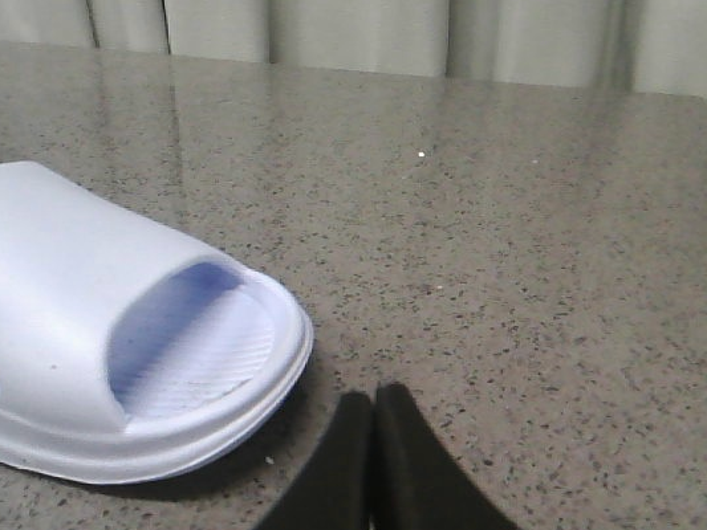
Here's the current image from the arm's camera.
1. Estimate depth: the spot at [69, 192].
I'd say 23.4 centimeters.
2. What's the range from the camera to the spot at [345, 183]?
Approximately 37.7 centimeters.
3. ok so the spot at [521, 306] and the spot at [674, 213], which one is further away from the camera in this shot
The spot at [674, 213] lies farther out.
